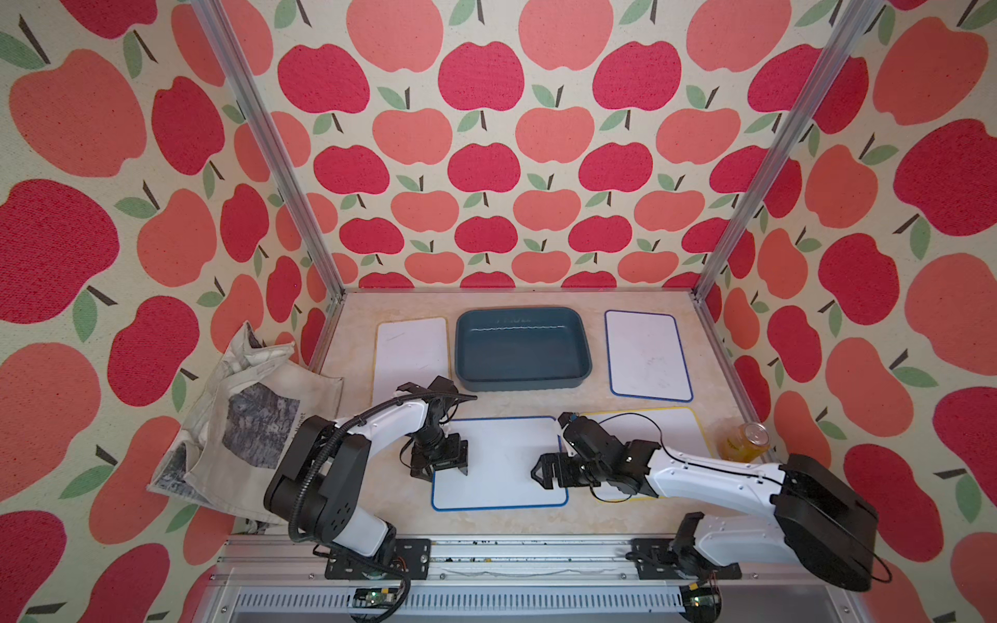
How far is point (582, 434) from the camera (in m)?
0.66
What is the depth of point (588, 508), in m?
0.82
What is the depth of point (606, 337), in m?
1.11
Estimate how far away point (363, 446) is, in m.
0.47
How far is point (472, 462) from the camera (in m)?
0.90
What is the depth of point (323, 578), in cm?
73.7
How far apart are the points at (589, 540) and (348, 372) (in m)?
0.72
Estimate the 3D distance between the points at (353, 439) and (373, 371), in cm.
59.0
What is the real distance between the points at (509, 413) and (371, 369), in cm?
39.8
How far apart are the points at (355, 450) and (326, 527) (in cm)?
8.8
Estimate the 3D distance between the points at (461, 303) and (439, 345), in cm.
17.6
